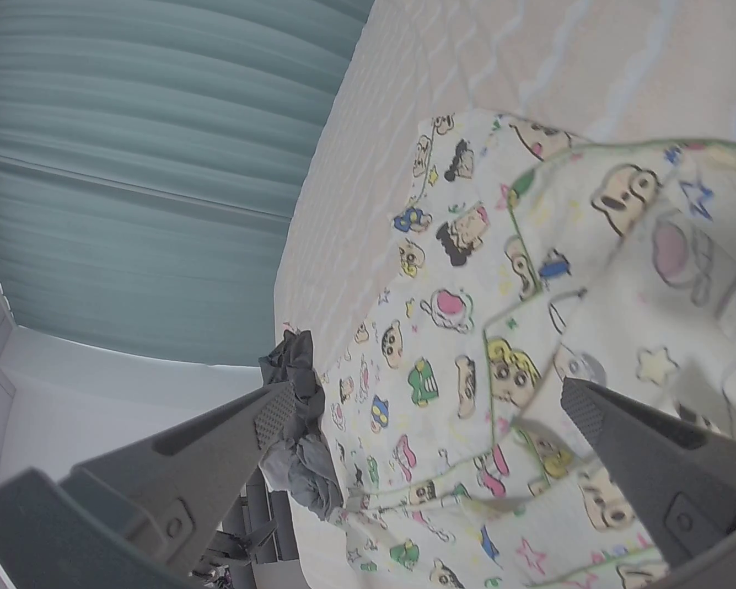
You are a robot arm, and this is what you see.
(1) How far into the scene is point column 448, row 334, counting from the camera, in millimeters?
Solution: 257 millimeters.
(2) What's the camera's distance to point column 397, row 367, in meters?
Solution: It's about 0.330 meters away.
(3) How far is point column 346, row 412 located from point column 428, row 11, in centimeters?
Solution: I get 69.6 centimeters.
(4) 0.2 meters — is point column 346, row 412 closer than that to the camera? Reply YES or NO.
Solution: NO.
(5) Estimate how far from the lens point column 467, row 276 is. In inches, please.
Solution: 9.6 inches or so.
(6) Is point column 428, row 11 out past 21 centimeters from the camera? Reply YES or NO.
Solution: YES.
